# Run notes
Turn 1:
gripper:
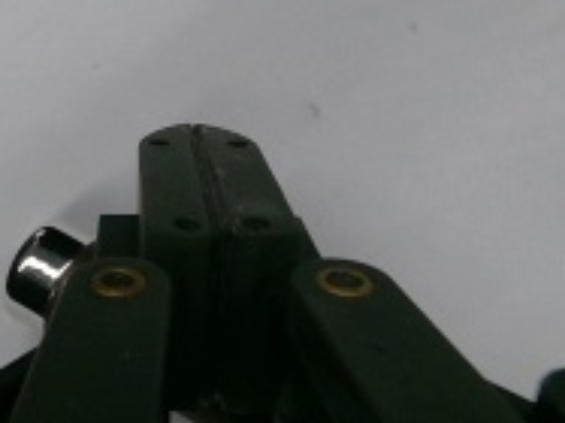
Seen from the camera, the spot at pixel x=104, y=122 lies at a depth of 129 mm.
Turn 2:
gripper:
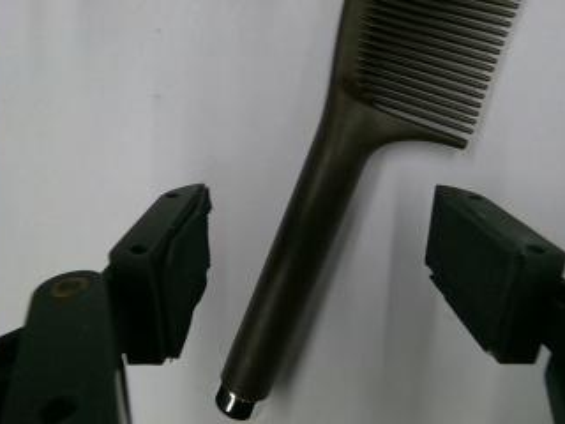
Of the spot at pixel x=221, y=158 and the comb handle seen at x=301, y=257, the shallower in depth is the comb handle seen at x=301, y=257.
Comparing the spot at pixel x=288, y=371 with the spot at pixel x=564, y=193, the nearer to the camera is the spot at pixel x=564, y=193.
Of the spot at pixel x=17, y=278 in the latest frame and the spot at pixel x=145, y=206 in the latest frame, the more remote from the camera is the spot at pixel x=17, y=278 in the latest frame.
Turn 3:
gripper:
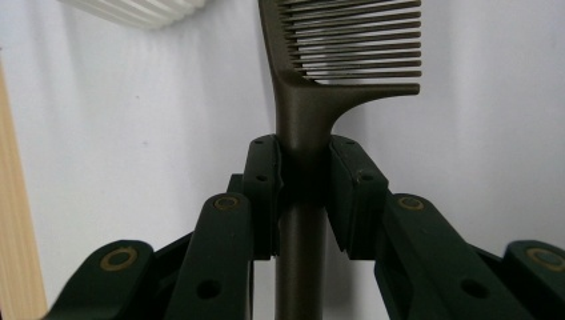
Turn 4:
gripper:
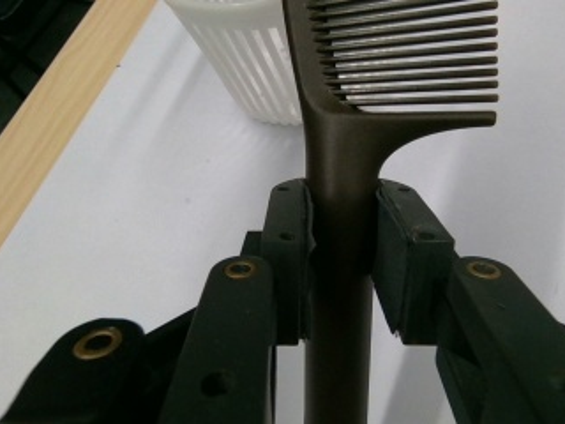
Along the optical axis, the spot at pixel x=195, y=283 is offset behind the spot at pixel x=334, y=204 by 108 mm.
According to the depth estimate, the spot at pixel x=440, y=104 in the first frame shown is 131 mm from the camera.
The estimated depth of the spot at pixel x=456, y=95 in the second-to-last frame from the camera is 114 mm.
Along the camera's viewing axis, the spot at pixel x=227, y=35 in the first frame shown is 136 mm out.
